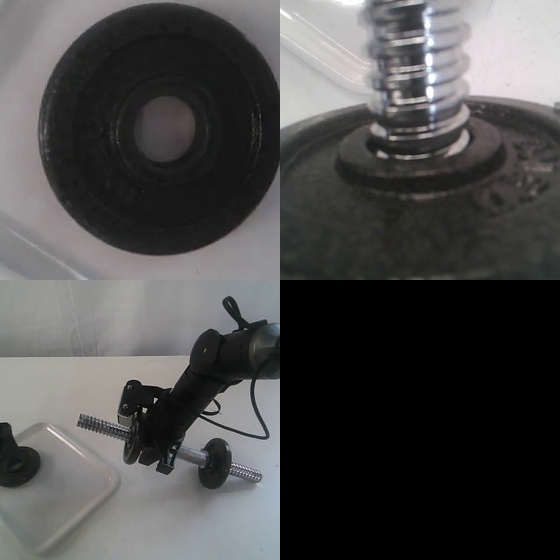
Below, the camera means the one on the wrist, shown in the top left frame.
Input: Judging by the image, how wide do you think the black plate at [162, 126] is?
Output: ~0.093 m
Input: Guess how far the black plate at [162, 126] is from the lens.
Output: ~0.182 m
